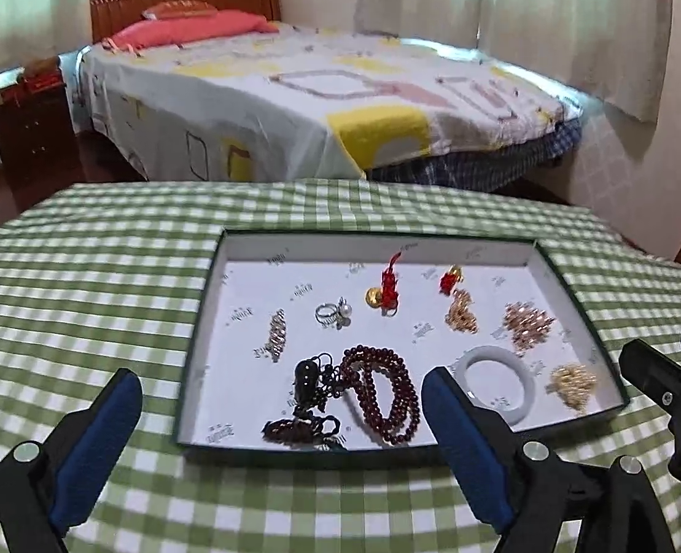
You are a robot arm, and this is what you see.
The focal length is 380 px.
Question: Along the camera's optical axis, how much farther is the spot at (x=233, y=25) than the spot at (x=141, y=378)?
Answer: Roughly 145.5 centimeters.

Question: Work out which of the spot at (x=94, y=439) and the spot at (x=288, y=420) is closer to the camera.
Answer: The spot at (x=94, y=439).

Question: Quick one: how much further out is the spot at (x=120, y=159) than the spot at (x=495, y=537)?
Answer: Roughly 147.1 centimeters.

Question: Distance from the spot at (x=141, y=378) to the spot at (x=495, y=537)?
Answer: Roughly 26.8 centimeters.

